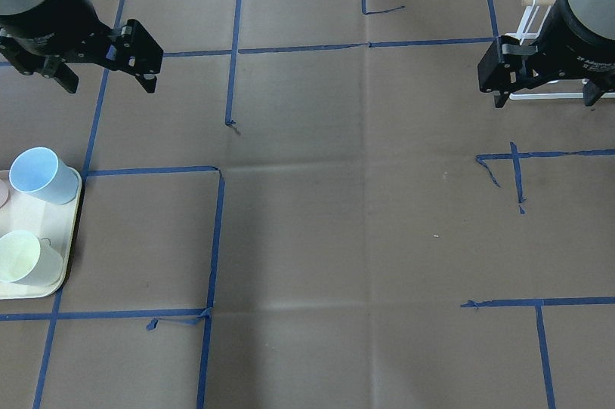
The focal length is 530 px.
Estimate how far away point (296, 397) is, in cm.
74.0
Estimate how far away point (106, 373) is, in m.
0.768
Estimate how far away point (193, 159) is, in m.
0.905
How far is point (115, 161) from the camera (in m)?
0.908
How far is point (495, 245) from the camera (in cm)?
81.3
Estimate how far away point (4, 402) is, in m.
0.761
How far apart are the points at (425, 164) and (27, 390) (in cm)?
68.8
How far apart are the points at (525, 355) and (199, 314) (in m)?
0.481
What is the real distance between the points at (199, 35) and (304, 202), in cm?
41.2
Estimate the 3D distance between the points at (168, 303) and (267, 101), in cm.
37.9
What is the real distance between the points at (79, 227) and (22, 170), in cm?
12.5
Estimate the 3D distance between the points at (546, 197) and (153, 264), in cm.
63.1
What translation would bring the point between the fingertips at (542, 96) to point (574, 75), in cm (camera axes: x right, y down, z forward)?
-1.7, -0.1, -12.2
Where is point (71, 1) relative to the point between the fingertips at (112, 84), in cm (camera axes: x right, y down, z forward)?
2.8, -5.1, -14.1
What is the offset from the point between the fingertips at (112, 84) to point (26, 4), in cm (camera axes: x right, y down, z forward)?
1.1, -3.6, -17.7
